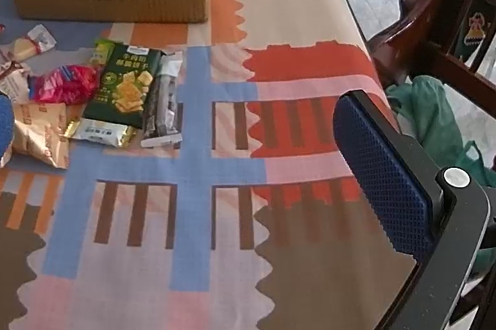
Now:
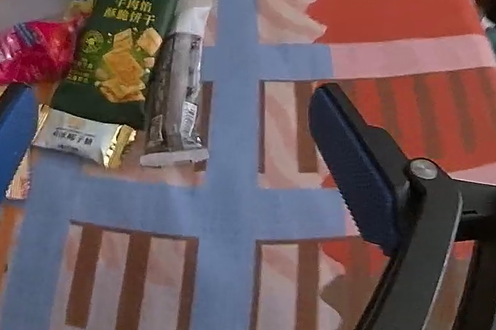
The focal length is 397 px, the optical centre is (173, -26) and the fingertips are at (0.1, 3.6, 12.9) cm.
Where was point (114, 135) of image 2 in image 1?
[123, 130]
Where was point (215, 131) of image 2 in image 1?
[185, 128]
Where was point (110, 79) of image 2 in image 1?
[121, 98]
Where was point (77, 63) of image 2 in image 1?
[100, 90]
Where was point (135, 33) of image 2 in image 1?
[136, 73]
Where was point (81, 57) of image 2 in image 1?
[102, 87]
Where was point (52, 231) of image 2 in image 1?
[84, 187]
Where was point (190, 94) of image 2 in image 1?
[170, 106]
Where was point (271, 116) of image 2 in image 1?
[219, 120]
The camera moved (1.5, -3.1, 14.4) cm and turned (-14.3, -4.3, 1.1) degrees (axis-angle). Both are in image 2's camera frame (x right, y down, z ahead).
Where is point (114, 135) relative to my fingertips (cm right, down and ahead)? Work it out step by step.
In image 1: (123, 130)
Lens distortion: noticeable, but triangulation still works here
Without the rotation = (123, 130) rotated by (14.3, 4.3, -1.1) degrees = (157, 24)
Shift in y = 24 − 135 = -111 px
Pixels from centre = 24 − (-26) = 50 px
Depth = (focal length × move down − pixels from centre × move ahead) ÷ shift = (397 × (-3.1) − 50 × 14.4) ÷ (-111) = (-1230.7 − 720) ÷ (-111) = -1950.7 ÷ (-111) = 17.6 cm
Right of the camera ≈ -2.8 cm
Down from the camera ≈ 7.6 cm
From the fingertips = (right, down, depth) − fingertips = (-2.8, 7.6, 17.6) − (0.1, 3.6, 12.9) = (-2.9, 4.0, 4.7) cm
Would closing now pinch that exact spot? no
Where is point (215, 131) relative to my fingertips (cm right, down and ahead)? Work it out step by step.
In image 1: (185, 128)
Lens distortion: small
Without the rotation = (185, 128) rotated by (14.3, 4.3, -1.1) degrees = (215, 22)
Shift in y = 22 − 131 = -109 px
Pixels from centre = 22 − (-26) = 48 px
Depth = (focal length × move down − pixels from centre × move ahead) ÷ shift = (397 × (-3.1) − 48 × 14.4) ÷ (-109) = (-1230.7 − 691.2) ÷ (-109) = -1921.9 ÷ (-109) = 17.6 cm
Right of the camera ≈ 2.0 cm
Down from the camera ≈ 7.4 cm
From the fingertips = (right, down, depth) − fingertips = (2.0, 7.4, 17.6) − (0.1, 3.6, 12.9) = (1.9, 3.8, 4.7) cm
Would closing now pinch that exact spot? no
